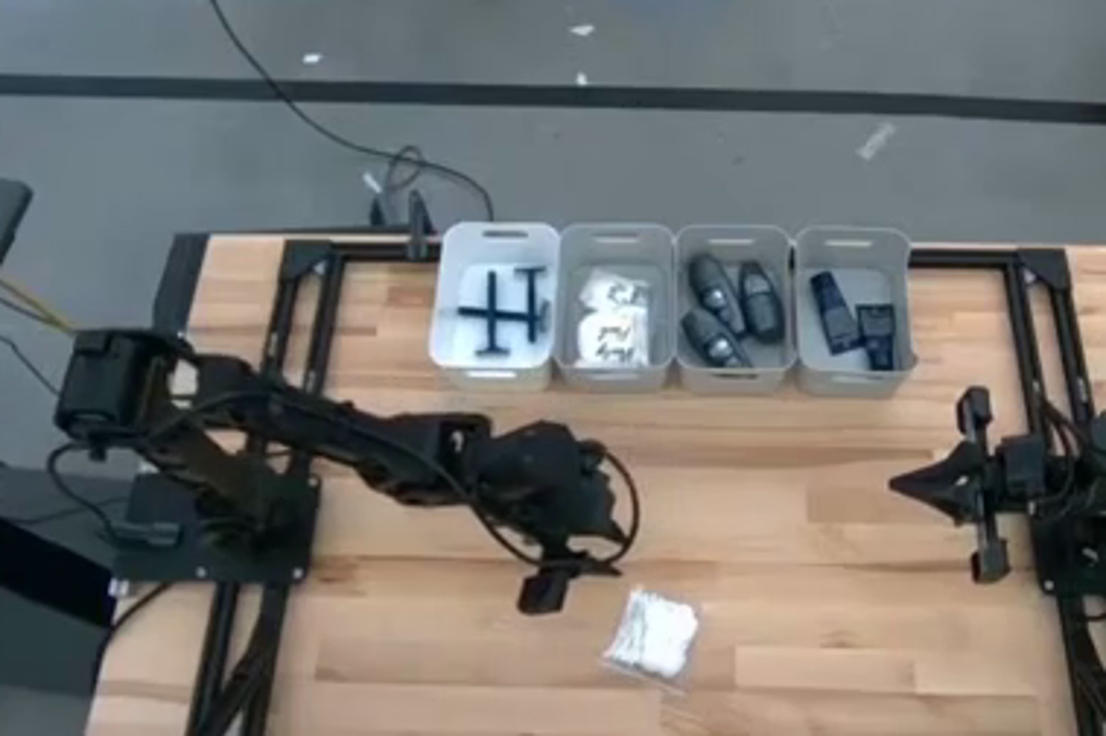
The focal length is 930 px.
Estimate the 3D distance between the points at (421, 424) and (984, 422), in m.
0.52
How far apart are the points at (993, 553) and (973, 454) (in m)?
0.10
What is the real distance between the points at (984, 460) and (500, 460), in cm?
44.6
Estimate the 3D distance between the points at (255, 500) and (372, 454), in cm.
20.4
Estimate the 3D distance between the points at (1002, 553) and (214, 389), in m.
0.67
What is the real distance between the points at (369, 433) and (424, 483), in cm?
6.3
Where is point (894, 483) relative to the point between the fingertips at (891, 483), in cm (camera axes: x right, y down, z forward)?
0.1, -0.1, -0.6
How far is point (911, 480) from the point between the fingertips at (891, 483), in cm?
1.9
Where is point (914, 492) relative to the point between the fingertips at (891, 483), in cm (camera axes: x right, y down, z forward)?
1.9, 0.7, -1.3
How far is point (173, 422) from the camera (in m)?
0.68
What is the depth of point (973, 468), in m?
0.88
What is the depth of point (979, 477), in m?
0.88
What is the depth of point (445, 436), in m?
0.82
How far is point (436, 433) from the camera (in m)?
0.82
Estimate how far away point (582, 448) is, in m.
0.94
